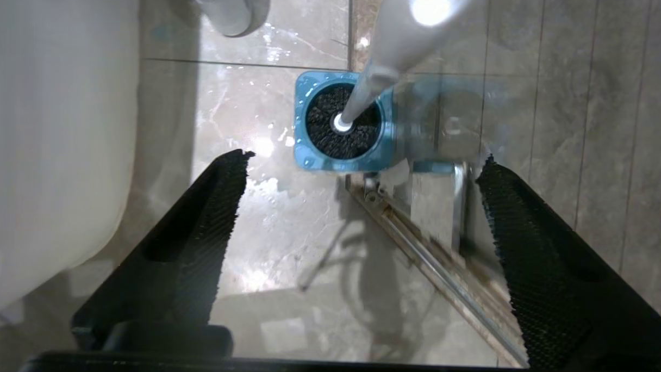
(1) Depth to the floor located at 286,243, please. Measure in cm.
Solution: 54.4
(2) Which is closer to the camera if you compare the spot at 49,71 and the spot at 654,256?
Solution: spot at 49,71
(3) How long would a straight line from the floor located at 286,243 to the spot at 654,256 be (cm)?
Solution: 59.4
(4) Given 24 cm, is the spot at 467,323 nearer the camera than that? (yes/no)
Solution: no
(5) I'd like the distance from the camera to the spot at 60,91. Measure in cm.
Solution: 36.1
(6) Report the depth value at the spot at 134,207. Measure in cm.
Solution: 52.5
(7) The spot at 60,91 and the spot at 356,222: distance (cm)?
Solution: 40.5
